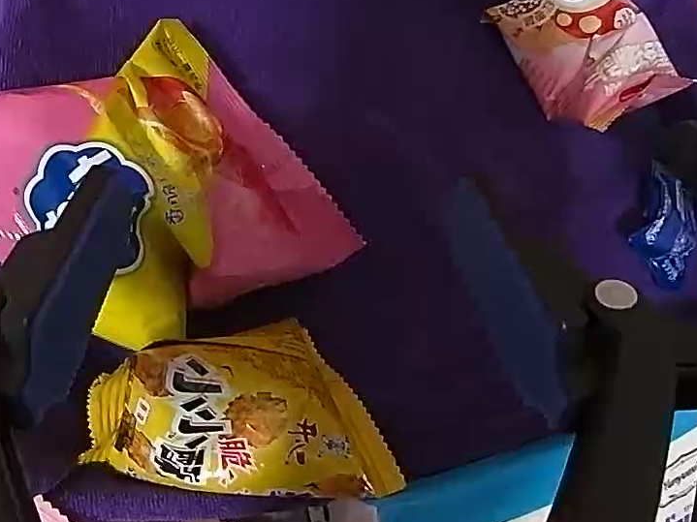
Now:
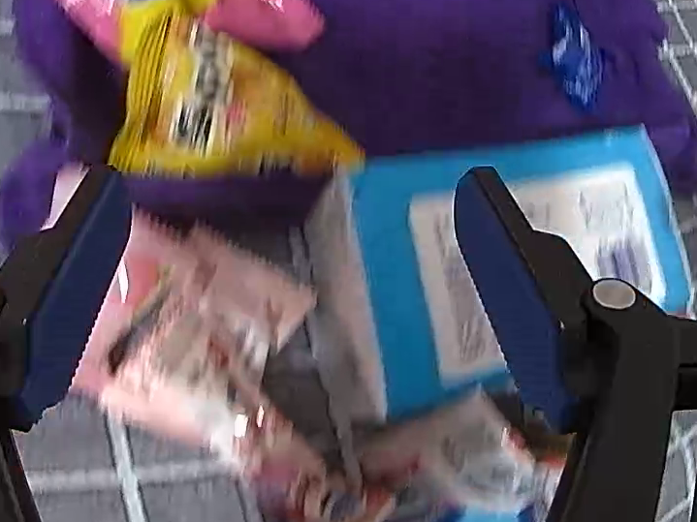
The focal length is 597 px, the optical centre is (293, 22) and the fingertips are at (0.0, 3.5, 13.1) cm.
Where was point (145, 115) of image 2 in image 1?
[118, 431]
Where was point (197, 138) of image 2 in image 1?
[185, 473]
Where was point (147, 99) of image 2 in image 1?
[117, 419]
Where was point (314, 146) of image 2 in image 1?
[340, 476]
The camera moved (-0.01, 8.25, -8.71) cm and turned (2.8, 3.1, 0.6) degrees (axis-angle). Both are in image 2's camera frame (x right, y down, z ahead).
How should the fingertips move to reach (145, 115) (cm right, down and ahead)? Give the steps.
Same point in image 1: (118, 431)
Lens distortion: too large to triangulate
Estimated depth ≈ 20.1 cm
Right of the camera = (x - centre x) · depth / focal length = (145 - 293) · 20.1 / 597 = -5.0 cm
Down from the camera = (y - centre y) · depth / focal length = (115 - 22) · 20.1 / 597 = 3.1 cm
Offset = (right, down, depth) - fingertips = (-5.0, 3.1, 20.1) - (0.0, 3.5, 13.1) = (-5.0, -0.4, 7.0) cm
Between the fingers? no
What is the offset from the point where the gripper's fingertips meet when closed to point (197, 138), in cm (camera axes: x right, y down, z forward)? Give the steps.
Same point in image 1: (185, 473)
Lens distortion: too large to triangulate
Estimated depth ≈ 20.1 cm
Right of the camera = (x - centre x) · depth / focal length = (197 - 293) · 20.1 / 597 = -3.2 cm
Down from the camera = (y - centre y) · depth / focal length = (138 - 22) · 20.1 / 597 = 3.9 cm
Offset = (right, down, depth) - fingertips = (-3.2, 3.9, 20.1) - (0.0, 3.5, 13.1) = (-3.2, 0.4, 7.0) cm
Between the fingers? no
